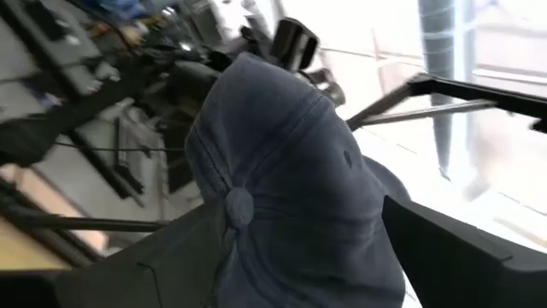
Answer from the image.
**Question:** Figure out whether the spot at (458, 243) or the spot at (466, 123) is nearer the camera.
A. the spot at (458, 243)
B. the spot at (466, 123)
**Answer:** A

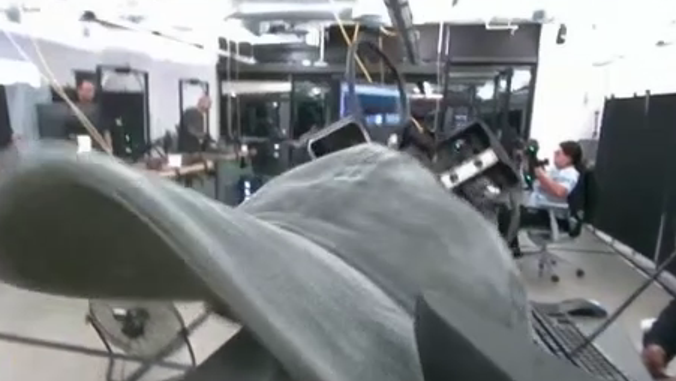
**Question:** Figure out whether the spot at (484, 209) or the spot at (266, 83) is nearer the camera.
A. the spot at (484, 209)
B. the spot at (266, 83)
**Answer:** A

